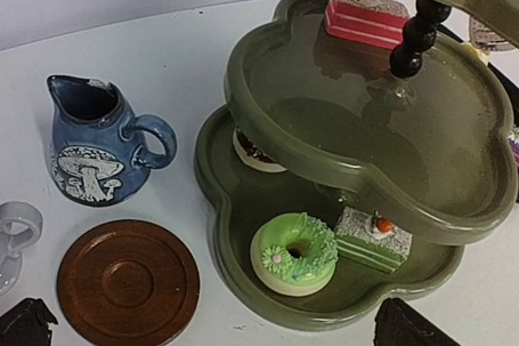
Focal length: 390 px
### In the wrist camera image, does the gripper need to move up or down to point straight at the pink cake at column 361, row 18? Answer in a sentence.
To face the pink cake at column 361, row 18 head-on, the arm should shift in its camera frame up.

### If the gripper moves 0.2 meters in the direction it points, is it still short of the green doughnut, or not? (yes/no)
no

### How big is the sideways gap from the hand to the green doughnut, and which way? Answer in a sentence.
The left-right offset of the green doughnut with respect to the end effector is 0.062 meters to the right.

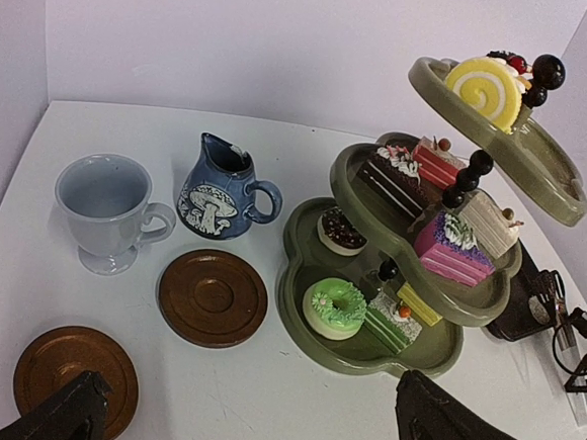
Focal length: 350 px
### If the gripper moves 0.3 meters in the direction it points, is it still short of the mug at column 102, row 188, or not? (yes/no)
no

### How big is the sideways gap from the hand to the mug at column 102, row 188, and which way? Answer in a sentence.
The left-right offset of the mug at column 102, row 188 with respect to the end effector is 0.148 meters to the left.

